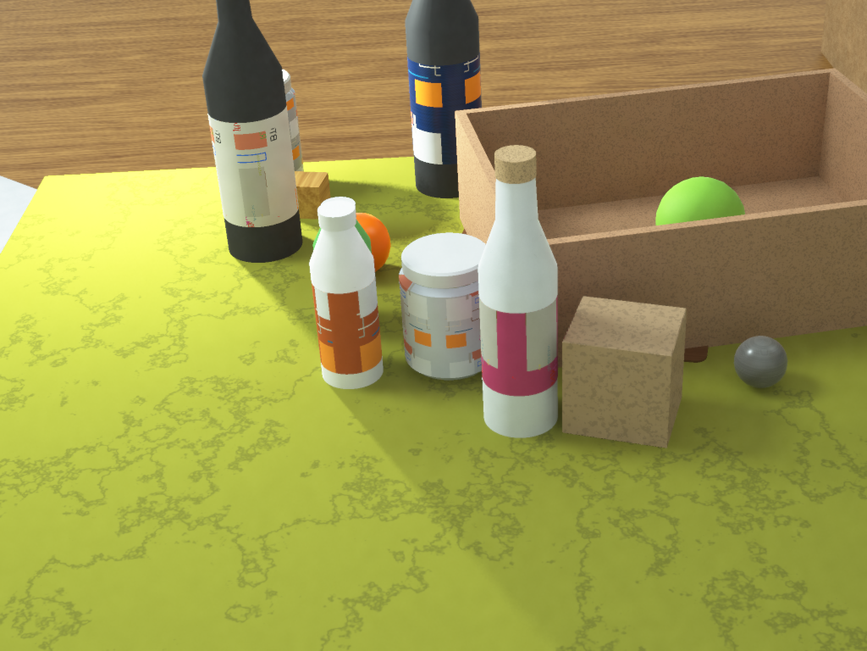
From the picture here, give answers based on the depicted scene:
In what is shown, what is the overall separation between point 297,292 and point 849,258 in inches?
19.90

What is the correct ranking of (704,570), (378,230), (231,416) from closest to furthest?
1. (704,570)
2. (231,416)
3. (378,230)

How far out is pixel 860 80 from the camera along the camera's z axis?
12.367ft

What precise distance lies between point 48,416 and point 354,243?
299 mm

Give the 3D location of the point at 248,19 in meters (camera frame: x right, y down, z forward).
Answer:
(-0.171, -0.282, 1.201)

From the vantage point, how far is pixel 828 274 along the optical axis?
1.107 meters

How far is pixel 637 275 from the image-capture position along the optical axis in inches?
42.39

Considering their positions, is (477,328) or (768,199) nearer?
(477,328)

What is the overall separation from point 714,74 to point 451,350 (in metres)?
3.189

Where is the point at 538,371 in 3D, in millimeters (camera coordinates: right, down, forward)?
(80, 36, 999)

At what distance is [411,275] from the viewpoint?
1059 millimetres

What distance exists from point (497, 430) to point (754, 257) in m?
0.265

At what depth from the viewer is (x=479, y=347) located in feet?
3.564

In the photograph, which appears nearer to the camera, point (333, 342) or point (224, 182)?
point (333, 342)

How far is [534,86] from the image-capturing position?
4030 millimetres

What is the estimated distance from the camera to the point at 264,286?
4.128 feet

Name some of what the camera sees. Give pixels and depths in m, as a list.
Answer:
- bottle [345, 300]: 1.055 m
- box [623, 370]: 0.982 m

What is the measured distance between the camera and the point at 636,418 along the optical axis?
1001 mm
